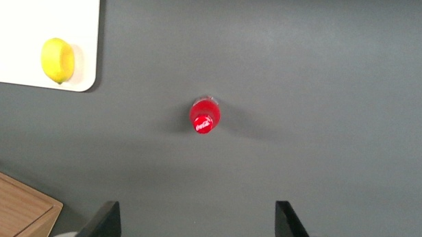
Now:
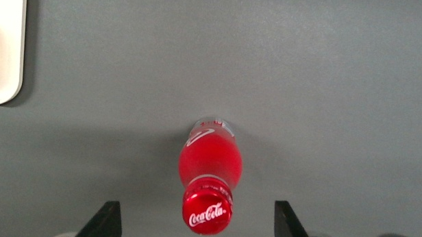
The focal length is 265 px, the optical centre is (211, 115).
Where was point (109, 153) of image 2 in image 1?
[145, 117]
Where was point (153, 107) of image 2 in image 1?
[171, 90]
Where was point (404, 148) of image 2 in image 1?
[318, 110]
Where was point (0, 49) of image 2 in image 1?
[82, 59]
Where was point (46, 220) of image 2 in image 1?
[109, 159]
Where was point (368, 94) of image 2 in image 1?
[295, 79]
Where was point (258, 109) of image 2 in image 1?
[231, 89]
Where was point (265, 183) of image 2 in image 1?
[237, 133]
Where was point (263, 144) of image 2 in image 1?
[235, 110]
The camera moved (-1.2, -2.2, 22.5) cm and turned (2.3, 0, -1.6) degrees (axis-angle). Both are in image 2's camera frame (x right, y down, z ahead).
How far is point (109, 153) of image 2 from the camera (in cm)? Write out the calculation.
Same point in image 1: (145, 117)
Lens distortion: small
Corrected for the turn = (145, 117) rotated by (-2.3, 0, 1.6) degrees = (145, 126)
Parallax in x = 145 - 109 = 36 px
Pixels from centre = 145 - 211 = -66 px
Depth = (focal length * move right - pixels from centre * move ahead) / parallax = (265 * (-1.2) - (-66) * 22.5) / 36 = (-318 - (-1485)) / 36 = 1167 / 36 = 32.4 cm
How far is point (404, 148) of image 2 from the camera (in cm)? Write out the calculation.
Same point in image 1: (318, 110)
Lens distortion: small
Corrected for the turn = (318, 110) rotated by (-2.3, 0, 1.6) degrees = (318, 124)
Parallax in x = 318 - 404 = -86 px
Pixels from centre = 318 - 211 = 107 px
Depth = (focal length * move right - pixels from centre * move ahead) / parallax = (265 * (-1.2) - 107 * 22.5) / (-86) = (-318 - 2407.5) / (-86) = -2725.5 / (-86) = 31.7 cm
